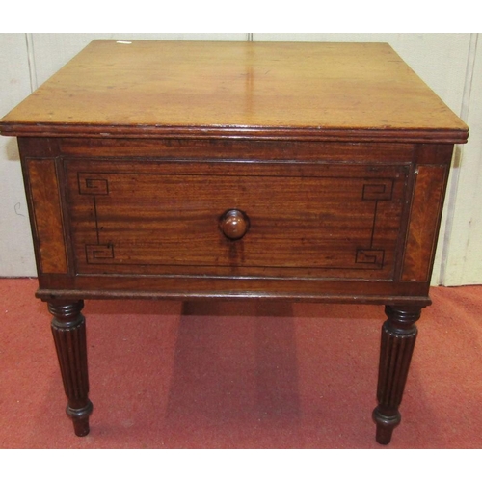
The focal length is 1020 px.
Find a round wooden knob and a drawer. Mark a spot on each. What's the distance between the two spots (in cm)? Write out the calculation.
Round wooden knob: pixel (234, 224), depth ≈ 121.9 cm
Drawer: pixel (235, 217), depth ≈ 122.1 cm
Difference across the image ≈ 0.8 cm
Depth difference = 122.1 - 121.9 = 0.2 cm
Total distance = √(difference across the image² + depth difference²) = √(0.8² + 0.2²) = 0.8 cm
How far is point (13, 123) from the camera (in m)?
1.179
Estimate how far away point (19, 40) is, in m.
1.641
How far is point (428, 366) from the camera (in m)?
1.587
